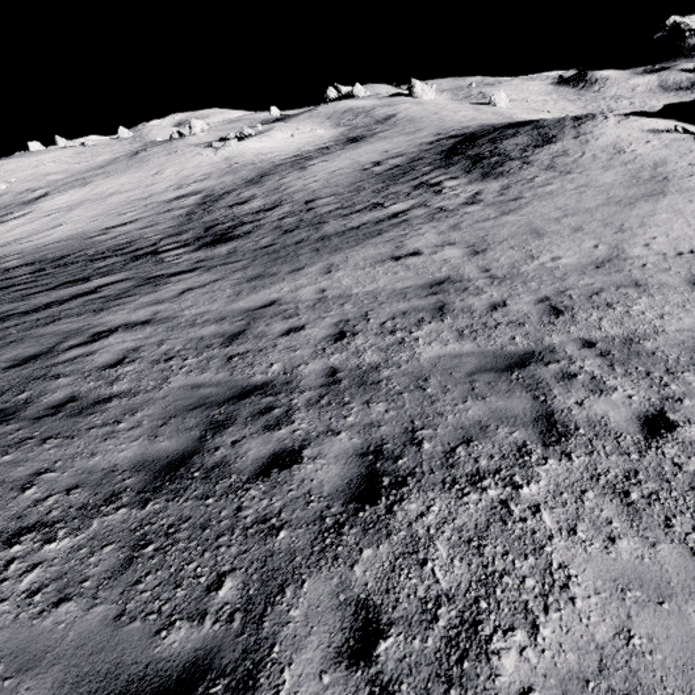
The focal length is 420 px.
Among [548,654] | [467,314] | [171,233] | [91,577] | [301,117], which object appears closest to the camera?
[548,654]

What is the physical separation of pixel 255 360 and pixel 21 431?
11.0 feet

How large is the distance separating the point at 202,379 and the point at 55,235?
80.2ft

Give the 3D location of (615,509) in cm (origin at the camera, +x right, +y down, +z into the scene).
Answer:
(223, 134, 364)

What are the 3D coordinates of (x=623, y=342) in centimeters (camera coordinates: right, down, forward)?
(438, -10, 682)

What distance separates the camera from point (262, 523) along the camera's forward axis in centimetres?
366

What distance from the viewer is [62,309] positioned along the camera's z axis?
37.1 feet

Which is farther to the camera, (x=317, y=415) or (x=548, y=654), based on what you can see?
(x=317, y=415)

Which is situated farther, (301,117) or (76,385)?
(301,117)

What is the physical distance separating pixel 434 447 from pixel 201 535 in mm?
2385

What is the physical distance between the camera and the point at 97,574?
3.29 metres

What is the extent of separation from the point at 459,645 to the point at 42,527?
3627 millimetres

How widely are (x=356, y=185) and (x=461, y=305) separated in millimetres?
16548

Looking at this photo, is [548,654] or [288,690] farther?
[548,654]

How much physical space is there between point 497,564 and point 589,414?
8.53 feet

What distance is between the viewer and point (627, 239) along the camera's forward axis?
11156 millimetres

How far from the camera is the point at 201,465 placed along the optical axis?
4543mm

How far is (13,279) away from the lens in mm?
16330

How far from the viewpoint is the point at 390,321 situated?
8.26 metres

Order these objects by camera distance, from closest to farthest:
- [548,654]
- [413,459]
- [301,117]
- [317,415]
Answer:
1. [548,654]
2. [413,459]
3. [317,415]
4. [301,117]

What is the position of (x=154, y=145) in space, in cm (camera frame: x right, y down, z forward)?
(-2168, -2274, 4545)

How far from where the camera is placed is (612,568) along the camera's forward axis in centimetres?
313

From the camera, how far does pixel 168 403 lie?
608 cm
